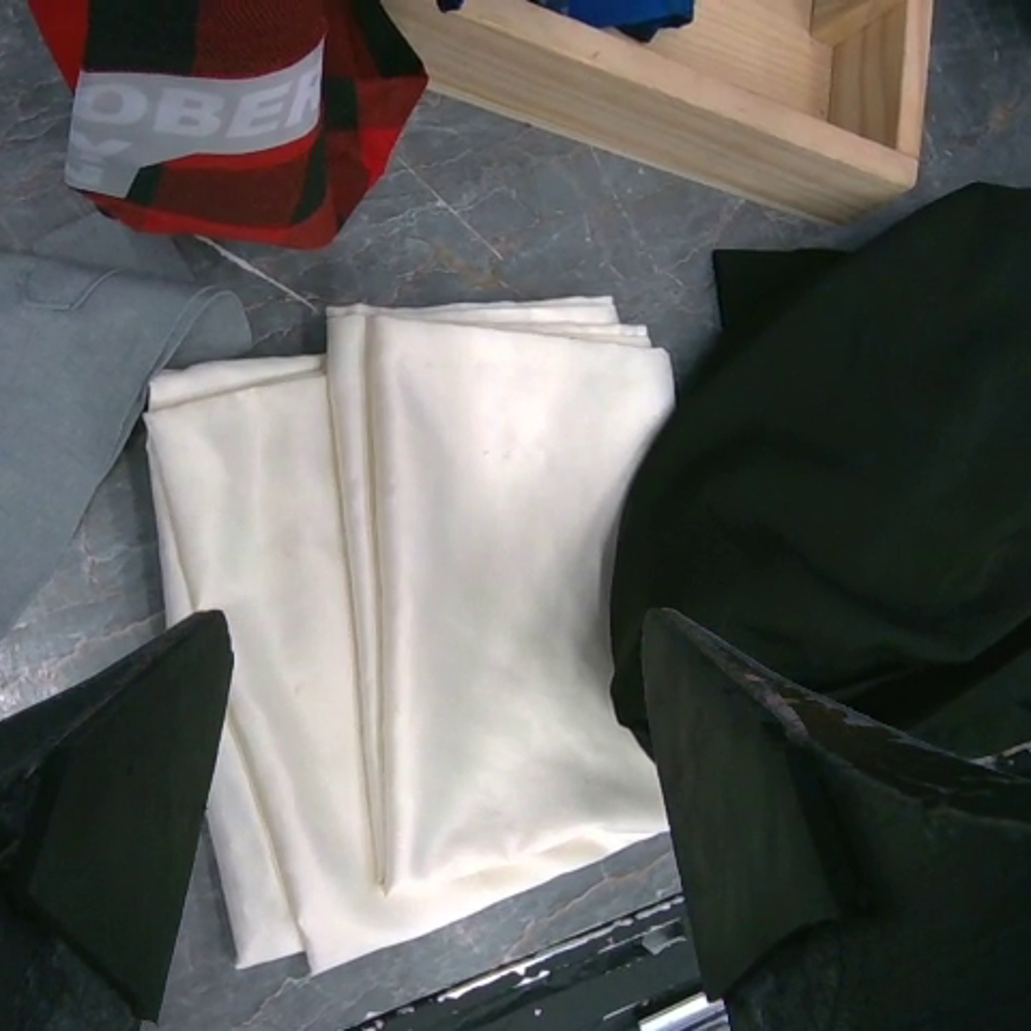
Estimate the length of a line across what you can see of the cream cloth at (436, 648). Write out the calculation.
Physical size ≈ 24.4 cm
Opposite edges: (399, 315), (467, 914)
Size in pixels = sqrt((467 - 399)^2 + (914 - 315)^2) = 603 px
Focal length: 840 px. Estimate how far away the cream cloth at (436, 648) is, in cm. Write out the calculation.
Depth = focal length * physical size / size in pixels = 840 * 24.4 / 603 = 34.0 cm
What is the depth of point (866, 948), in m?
0.070
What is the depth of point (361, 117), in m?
0.300
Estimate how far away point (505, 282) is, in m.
0.377
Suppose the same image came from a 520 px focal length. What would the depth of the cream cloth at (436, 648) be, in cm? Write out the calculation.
Depth = focal length * physical size / size in pixels = 520 * 24.4 / 603 = 21.0 cm
